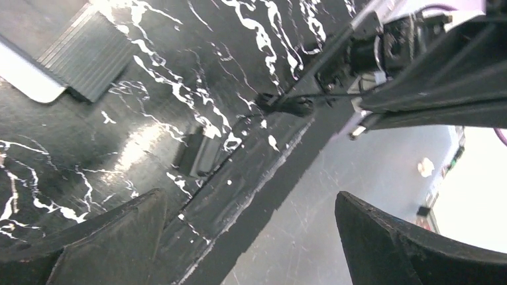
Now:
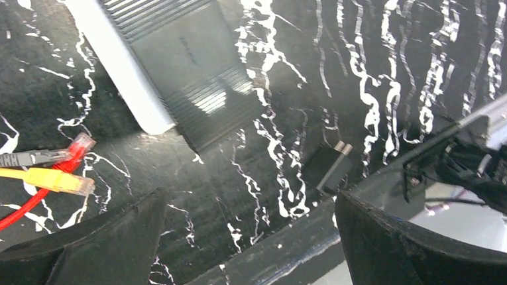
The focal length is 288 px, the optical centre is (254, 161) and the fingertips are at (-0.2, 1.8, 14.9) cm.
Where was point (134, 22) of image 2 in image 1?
out of view
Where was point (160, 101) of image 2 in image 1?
[37, 67]
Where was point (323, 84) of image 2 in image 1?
[200, 21]
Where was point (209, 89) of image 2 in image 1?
[73, 41]
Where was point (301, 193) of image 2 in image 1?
[225, 126]
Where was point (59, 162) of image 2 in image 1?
out of view
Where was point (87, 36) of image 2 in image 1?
out of view
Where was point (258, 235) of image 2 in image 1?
[202, 176]
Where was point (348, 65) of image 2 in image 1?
out of view
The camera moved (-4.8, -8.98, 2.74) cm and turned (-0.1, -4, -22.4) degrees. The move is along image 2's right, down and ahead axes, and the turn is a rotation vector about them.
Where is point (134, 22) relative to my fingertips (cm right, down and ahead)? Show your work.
In image 1: out of view, so can't triangulate
Depth by eye ≈ 17.3 cm
Right of the camera ≈ -7.3 cm
Down from the camera ≈ -8.5 cm
From the fingertips = (right, down, depth) - fingertips = (-7.3, -8.5, 17.3) - (-0.2, 1.8, 14.9) = (-7.1, -10.3, 2.4) cm
Would the fingertips close on that exact spot? no
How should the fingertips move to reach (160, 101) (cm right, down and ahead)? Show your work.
In image 1: (37, 67)
Lens distortion: small
Corrected for the turn = (37, 67) rotated by (0.1, 4, 22.4) degrees = (115, 2)
Disparity in y = 2 - 101 = -99 px
Pixels from centre = 2 - 161 = -159 px
Depth = (focal length × move down - pixels from centre × move ahead) / disparity = (288 × (-8.98) - (-159) × 2.74) / (-99) = (-2586.24 - (-435.66)) / (-99) = -2150.58 / (-99) = 21.7 cm
Right of the camera = (x - centre x) × depth / focal length = (160 - 254) × 21.7 / 288 = -7.1 cm
Down from the camera = (y - centre y) × depth / focal length = (101 - 161) × 21.7 / 288 = -4.5 cm
From the fingertips = (right, down, depth) - fingertips = (-7.1, -4.5, 21.7) - (-0.2, 1.8, 14.9) = (-6.9, -6.3, 6.8) cm
Would the fingertips close on that exact spot? no
